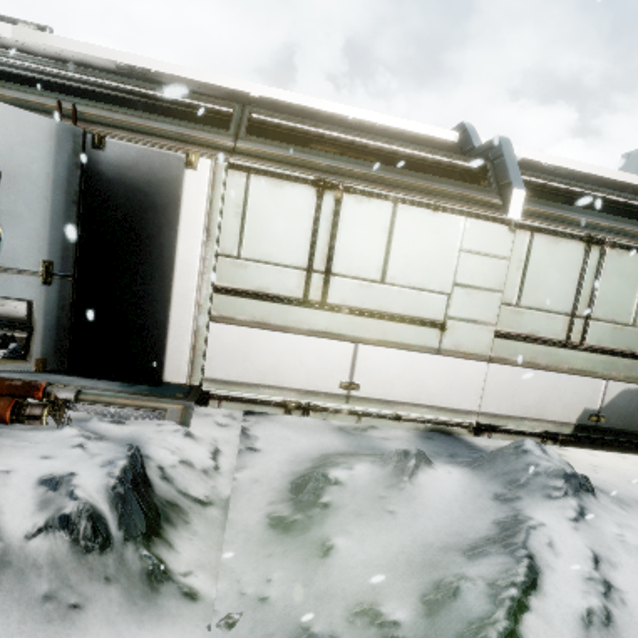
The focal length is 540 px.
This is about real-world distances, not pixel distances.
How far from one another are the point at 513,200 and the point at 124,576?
20.4 ft

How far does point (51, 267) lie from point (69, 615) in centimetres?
420

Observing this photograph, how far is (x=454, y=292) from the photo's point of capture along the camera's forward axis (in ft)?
22.4

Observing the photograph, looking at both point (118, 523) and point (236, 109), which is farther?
point (236, 109)

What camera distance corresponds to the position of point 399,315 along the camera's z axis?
22.3ft

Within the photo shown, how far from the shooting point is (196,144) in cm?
683

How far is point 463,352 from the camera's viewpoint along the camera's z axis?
6908 millimetres

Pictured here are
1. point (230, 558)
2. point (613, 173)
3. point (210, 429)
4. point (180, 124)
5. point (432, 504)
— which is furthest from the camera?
point (613, 173)

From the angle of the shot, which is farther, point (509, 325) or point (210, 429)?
point (509, 325)

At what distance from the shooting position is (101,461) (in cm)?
388

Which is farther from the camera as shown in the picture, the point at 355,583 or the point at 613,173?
the point at 613,173

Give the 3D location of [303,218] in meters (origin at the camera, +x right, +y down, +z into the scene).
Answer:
(-0.14, -1.16, 6.59)

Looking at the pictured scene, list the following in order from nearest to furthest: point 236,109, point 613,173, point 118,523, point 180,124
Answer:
point 118,523 < point 180,124 < point 236,109 < point 613,173

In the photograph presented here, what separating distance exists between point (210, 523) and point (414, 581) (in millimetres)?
1820

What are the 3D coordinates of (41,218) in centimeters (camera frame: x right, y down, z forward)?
(-291, -103, 617)

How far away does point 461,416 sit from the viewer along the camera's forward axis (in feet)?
22.9

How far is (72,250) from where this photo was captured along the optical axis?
643 centimetres

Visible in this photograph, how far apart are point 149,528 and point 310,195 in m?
4.20

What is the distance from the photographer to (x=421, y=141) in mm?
9282

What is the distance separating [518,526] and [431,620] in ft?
3.84

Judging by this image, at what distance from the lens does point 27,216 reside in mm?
6076

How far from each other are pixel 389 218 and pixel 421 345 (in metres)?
1.64

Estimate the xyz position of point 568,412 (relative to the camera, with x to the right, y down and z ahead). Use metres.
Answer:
(3.51, 1.32, 7.12)
